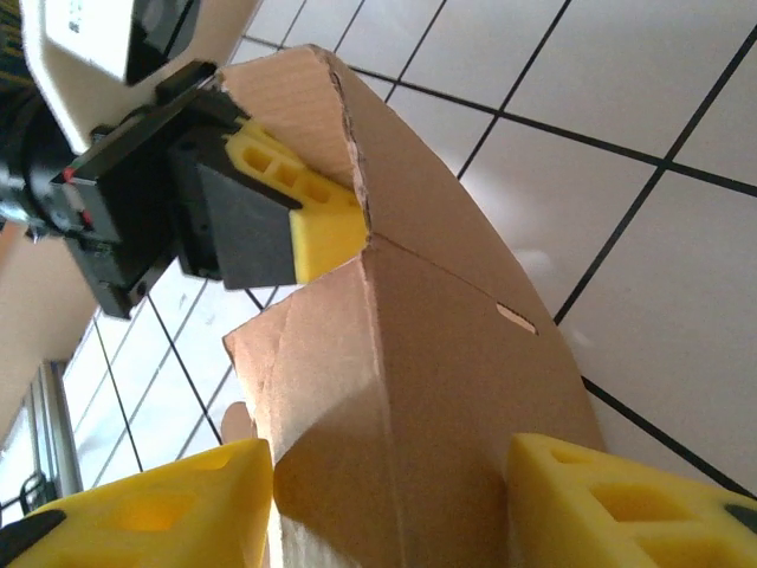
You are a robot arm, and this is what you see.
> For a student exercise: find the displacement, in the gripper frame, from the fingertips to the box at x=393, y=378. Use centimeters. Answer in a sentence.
The end effector reaches the box at x=393, y=378 with its fingertips after moving 0.1 cm to the right, 2.3 cm up and 0.3 cm back.
